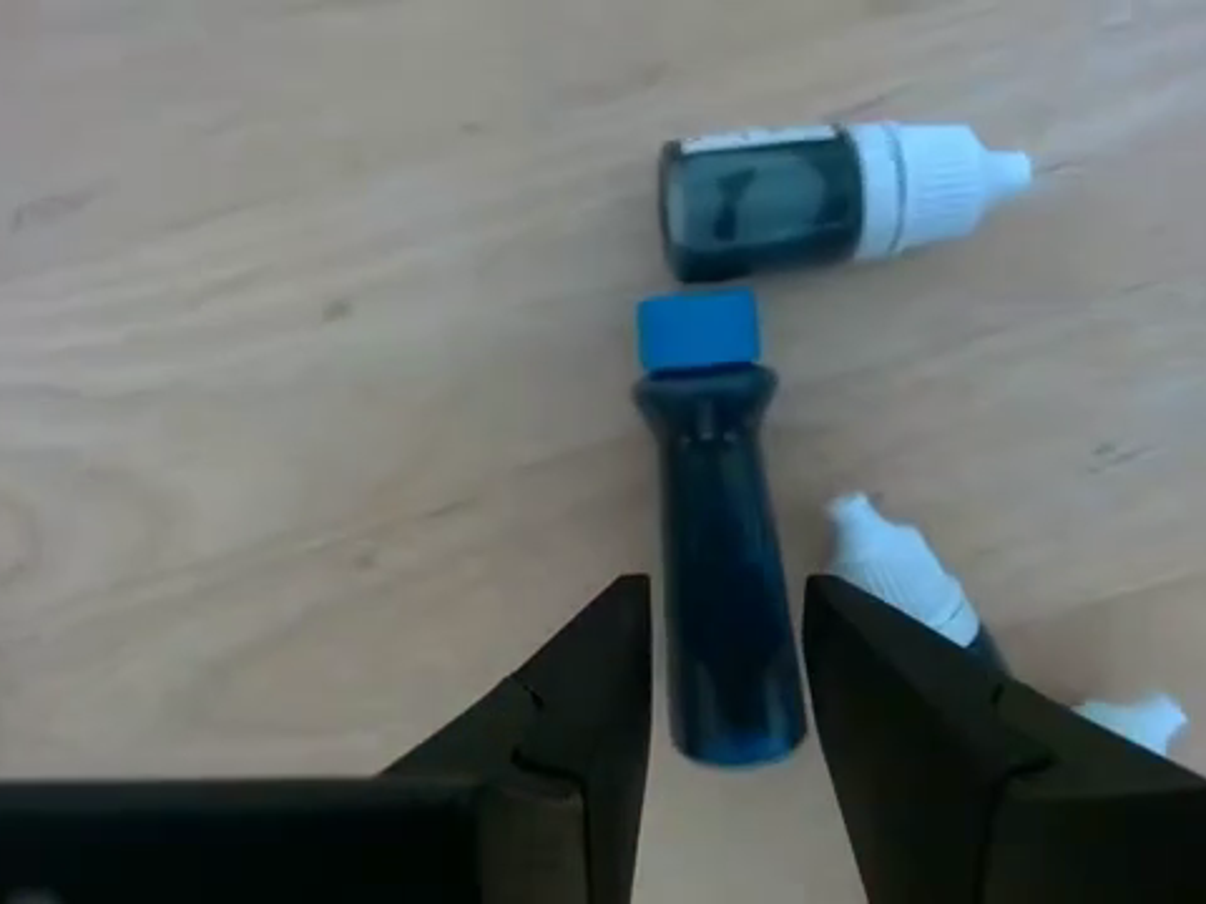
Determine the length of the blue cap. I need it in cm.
I make the blue cap about 1.5cm.

